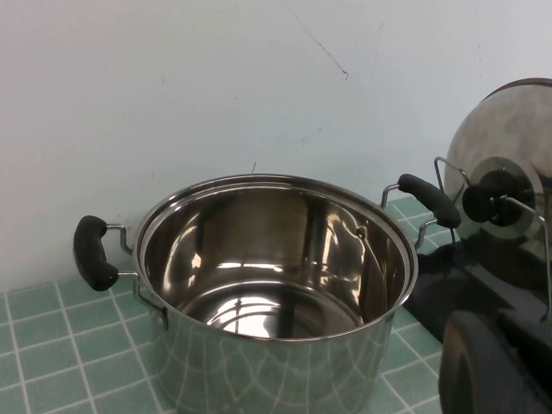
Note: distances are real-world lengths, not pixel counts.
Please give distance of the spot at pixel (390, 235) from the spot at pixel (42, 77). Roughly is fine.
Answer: about 34 centimetres
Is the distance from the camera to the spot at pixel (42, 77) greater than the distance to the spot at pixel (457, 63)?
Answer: nope
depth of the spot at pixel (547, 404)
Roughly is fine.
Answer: about 8 centimetres
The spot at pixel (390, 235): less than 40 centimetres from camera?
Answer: nope
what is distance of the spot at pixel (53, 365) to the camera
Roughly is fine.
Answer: about 52 centimetres
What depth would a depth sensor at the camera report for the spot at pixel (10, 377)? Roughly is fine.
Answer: about 50 centimetres
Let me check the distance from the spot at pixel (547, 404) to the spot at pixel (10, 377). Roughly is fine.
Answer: about 52 centimetres
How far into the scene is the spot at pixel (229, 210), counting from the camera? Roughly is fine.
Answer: about 57 centimetres
